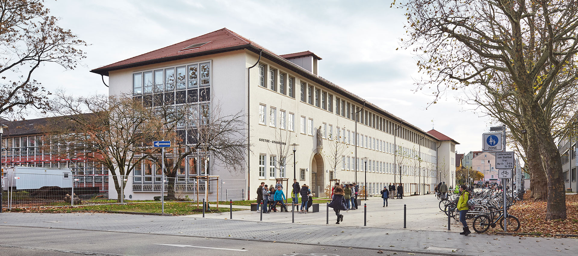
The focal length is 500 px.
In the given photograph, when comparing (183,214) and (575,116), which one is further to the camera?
(575,116)

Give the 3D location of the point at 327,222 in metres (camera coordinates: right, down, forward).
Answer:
(1.42, 3.47, 18.31)

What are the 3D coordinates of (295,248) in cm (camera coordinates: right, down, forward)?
(14, 270, 1113)

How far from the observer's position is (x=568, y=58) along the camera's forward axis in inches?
701

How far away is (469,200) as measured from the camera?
18375 mm

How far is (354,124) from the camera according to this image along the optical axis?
2229 inches

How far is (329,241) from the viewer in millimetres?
12711

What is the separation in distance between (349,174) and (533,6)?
1514 inches

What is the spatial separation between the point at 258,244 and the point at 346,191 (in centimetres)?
1568

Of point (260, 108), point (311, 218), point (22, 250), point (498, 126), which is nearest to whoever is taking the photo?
point (22, 250)

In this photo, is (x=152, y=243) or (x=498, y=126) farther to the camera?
(x=498, y=126)

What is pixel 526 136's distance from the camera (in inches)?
1235

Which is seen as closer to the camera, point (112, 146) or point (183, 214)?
point (183, 214)

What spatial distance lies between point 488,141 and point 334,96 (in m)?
37.1

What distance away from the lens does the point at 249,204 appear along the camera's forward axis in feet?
101

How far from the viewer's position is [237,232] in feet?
47.6

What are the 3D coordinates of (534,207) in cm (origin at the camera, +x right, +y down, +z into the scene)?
(1271, 411, 2581)

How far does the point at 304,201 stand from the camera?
24406 mm

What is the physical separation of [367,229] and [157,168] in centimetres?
2382

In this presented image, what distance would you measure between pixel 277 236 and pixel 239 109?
22.1 m

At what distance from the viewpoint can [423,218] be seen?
21078 millimetres

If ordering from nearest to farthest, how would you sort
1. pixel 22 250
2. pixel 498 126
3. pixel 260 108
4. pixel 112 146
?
pixel 22 250 < pixel 498 126 < pixel 112 146 < pixel 260 108

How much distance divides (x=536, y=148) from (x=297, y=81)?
24760 millimetres
